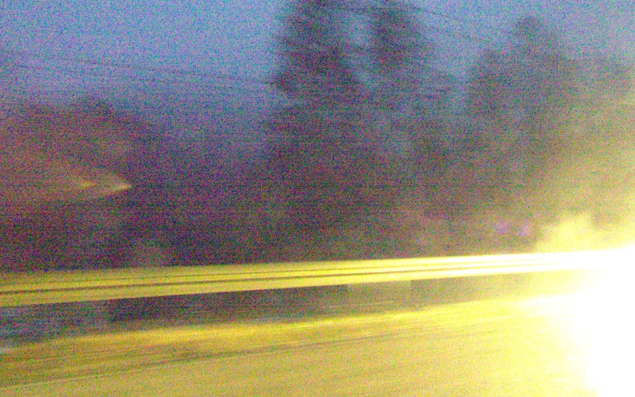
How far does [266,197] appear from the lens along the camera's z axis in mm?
26838

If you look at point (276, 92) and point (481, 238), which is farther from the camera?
point (481, 238)

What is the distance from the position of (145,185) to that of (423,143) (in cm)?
1777

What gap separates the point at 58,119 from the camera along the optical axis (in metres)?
70.0

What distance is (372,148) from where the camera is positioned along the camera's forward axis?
28829 mm

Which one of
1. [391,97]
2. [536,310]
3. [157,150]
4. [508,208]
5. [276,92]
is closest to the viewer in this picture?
[536,310]

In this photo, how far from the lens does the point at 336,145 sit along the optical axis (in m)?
23.6

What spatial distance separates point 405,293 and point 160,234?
13.1 metres

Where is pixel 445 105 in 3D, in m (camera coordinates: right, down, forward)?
(8.41, -5.91, 32.94)

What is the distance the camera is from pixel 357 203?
28.4 metres

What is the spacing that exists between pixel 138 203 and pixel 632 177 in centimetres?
3375

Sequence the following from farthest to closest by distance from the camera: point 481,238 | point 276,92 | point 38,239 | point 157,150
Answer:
1. point 157,150
2. point 481,238
3. point 276,92
4. point 38,239

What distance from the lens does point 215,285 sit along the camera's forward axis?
5.91 metres

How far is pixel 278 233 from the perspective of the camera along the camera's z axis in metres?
27.2

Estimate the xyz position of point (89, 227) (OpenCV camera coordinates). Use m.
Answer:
(-10.50, 1.29, 23.93)

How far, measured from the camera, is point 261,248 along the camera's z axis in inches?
911

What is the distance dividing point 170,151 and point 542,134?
53.3 meters

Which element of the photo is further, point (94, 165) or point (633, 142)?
point (633, 142)

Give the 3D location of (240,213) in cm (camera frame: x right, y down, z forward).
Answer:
(-430, 84, 2845)

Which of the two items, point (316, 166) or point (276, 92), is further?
point (276, 92)

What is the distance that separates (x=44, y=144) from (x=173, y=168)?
1635cm

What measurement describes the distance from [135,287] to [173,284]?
393 millimetres

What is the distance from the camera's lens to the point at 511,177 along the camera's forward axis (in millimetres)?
36219
